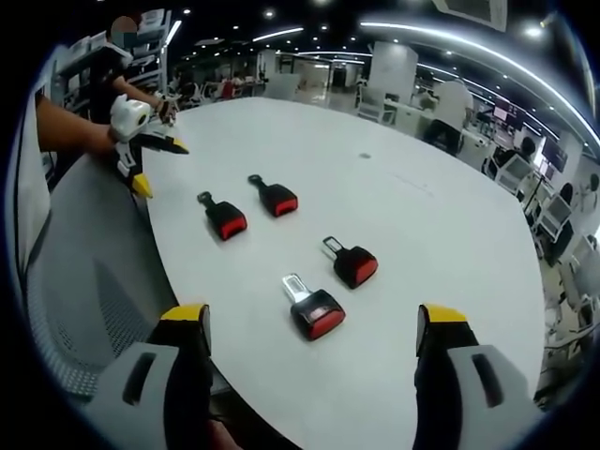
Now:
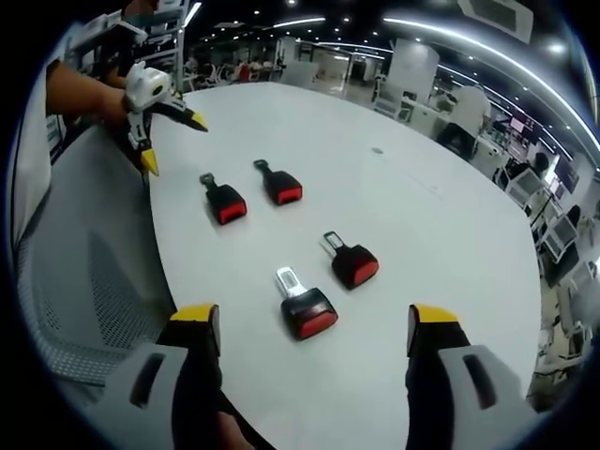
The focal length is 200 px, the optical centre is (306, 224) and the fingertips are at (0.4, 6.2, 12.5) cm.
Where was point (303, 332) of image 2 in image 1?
[314, 332]
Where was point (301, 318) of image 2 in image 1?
[310, 319]
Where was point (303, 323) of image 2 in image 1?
[313, 324]
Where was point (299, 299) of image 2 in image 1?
[307, 302]
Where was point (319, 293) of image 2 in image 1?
[325, 294]
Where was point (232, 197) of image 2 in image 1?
[231, 213]
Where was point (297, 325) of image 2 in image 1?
[308, 326]
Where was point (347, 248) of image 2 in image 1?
[346, 251]
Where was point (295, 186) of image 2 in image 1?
[290, 197]
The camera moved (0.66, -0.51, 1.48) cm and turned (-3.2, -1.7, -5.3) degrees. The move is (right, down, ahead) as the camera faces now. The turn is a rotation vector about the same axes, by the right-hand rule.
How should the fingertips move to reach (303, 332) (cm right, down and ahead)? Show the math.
In image 1: (314, 332)
Lens distortion: small
Without the rotation = (314, 332) rotated by (3.2, 1.7, 5.3) degrees = (310, 319)
Parallax in y = 319 - 332 = -13 px
Pixels from centre = 319 - 224 = 95 px
Depth = (focal length * move down - pixels from centre * move ahead) / parallax = (200 * (-0.51) - 95 * 1.48) / (-13) = (-102 - 140.6) / (-13) = -242.6 / (-13) = 18.7 cm
Right of the camera: about -0.3 cm
Down from the camera: about 11.3 cm
Offset = (right, down, depth) - fingertips = (-0.3, 11.3, 18.7) - (0.4, 6.2, 12.5) = (-0.7, 5.1, 6.2) cm
Would closing now pinch that exact spot? no
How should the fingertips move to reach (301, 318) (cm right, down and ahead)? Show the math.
In image 1: (310, 319)
Lens distortion: small
Without the rotation = (310, 319) rotated by (3.2, 1.7, 5.3) degrees = (308, 306)
Parallax in y = 306 - 318 = -12 px
Pixels from centre = 306 - 224 = 82 px
Depth = (focal length * move down - pixels from centre * move ahead) / parallax = (200 * (-0.51) - 82 * 1.48) / (-12) = (-102 - 121.36) / (-12) = -223.36 / (-12) = 18.6 cm
Right of the camera: about -0.6 cm
Down from the camera: about 9.5 cm
Offset = (right, down, depth) - fingertips = (-0.6, 9.5, 18.6) - (0.4, 6.2, 12.5) = (-1.0, 3.3, 6.1) cm
Would closing now pinch that exact spot? no
